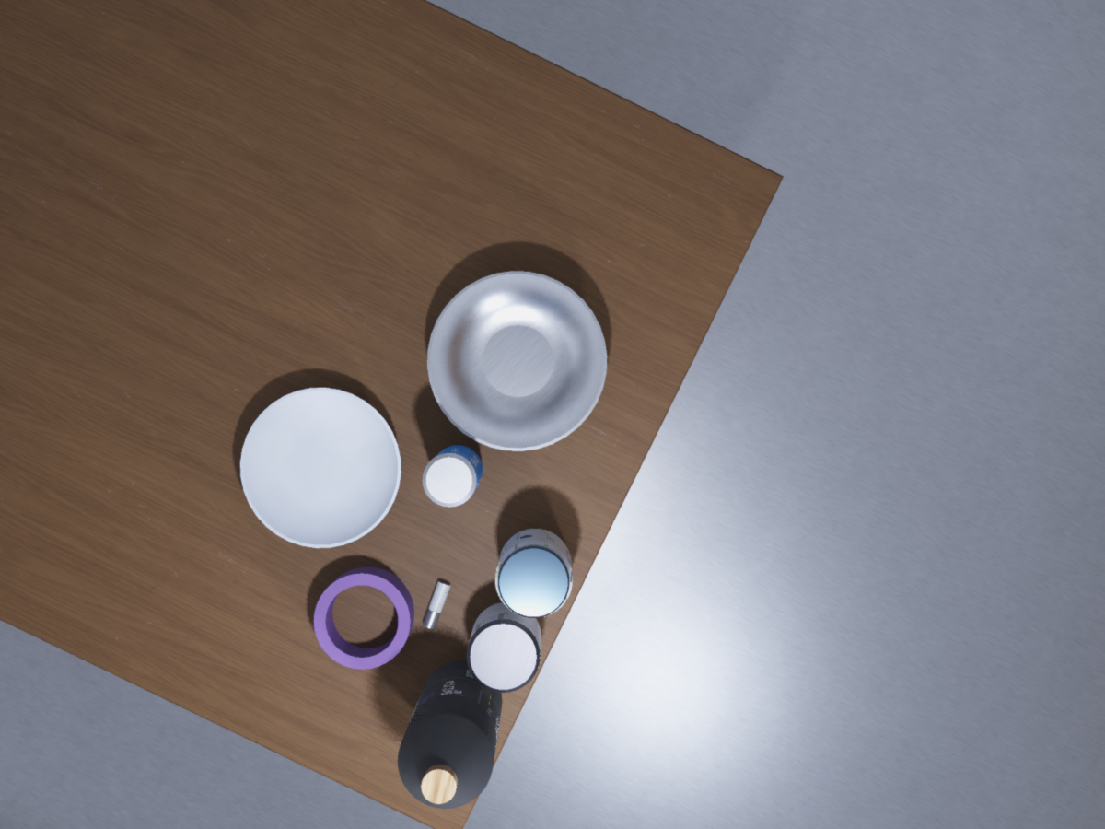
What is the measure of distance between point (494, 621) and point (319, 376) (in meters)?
0.328

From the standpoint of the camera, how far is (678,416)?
2401mm

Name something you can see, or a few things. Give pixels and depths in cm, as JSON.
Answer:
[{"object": "jar", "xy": [534, 573], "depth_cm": 143.1}, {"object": "battery", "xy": [436, 604], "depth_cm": 154.9}]

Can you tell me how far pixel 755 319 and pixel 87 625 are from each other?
4.058 feet

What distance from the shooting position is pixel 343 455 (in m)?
1.553

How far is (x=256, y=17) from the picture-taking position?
153.8 cm

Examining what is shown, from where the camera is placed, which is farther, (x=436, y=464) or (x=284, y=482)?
(x=284, y=482)

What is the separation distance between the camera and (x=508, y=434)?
153.3cm

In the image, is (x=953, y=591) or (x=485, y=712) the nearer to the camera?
(x=485, y=712)

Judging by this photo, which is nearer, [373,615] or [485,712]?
[485,712]

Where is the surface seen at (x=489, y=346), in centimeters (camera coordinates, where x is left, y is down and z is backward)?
(6.7, -7.2, -154.8)

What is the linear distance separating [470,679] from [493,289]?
403 mm

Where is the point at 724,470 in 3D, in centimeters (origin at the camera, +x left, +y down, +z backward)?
(-28.3, 9.2, -240.4)

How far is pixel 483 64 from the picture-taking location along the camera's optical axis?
1540 mm

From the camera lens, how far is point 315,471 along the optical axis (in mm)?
1554

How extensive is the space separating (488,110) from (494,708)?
0.623 metres

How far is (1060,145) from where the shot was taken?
2382 mm

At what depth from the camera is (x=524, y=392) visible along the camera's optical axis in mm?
1550
